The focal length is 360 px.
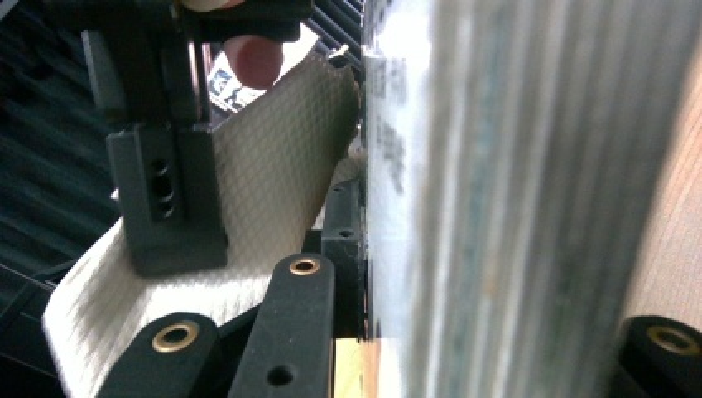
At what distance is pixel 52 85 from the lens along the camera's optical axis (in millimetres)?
1837

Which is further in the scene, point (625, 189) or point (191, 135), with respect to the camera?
point (191, 135)

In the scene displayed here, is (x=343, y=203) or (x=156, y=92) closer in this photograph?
(x=156, y=92)

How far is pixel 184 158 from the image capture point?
0.086 metres

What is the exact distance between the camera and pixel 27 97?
71.13 inches

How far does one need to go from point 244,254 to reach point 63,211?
224.9 centimetres

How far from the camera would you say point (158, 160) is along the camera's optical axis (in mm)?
84

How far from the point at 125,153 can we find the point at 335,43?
2.403 m

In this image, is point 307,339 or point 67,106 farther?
point 67,106

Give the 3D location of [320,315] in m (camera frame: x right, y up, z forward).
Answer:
(-0.006, -0.022, 0.067)

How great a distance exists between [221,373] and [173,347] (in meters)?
0.011

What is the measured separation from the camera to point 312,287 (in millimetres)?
75

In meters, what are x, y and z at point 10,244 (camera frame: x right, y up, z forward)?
(-1.683, -0.222, 1.766)

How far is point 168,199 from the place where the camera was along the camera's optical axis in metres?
0.086

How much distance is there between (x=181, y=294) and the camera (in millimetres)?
100

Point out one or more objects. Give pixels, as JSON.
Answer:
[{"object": "cloth", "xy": [274, 158]}]

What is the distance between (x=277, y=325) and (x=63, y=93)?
2.389 meters

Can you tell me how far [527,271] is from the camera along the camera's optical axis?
4.7 cm
